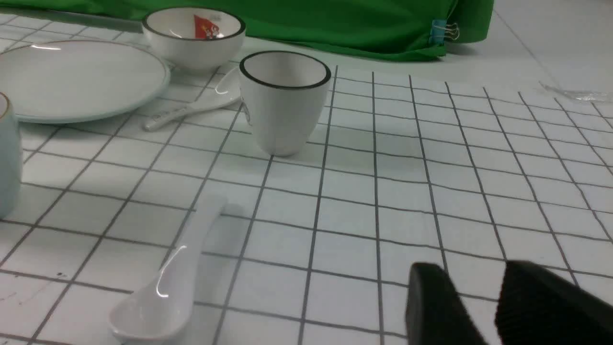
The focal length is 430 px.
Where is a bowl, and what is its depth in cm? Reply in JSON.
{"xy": [198, 47], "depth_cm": 47.9}
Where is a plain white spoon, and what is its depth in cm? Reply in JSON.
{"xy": [150, 316], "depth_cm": 24.9}
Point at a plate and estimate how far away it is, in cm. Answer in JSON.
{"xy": [75, 80], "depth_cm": 46.2}
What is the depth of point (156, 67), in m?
0.476
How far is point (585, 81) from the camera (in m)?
0.643
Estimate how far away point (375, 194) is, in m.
0.375
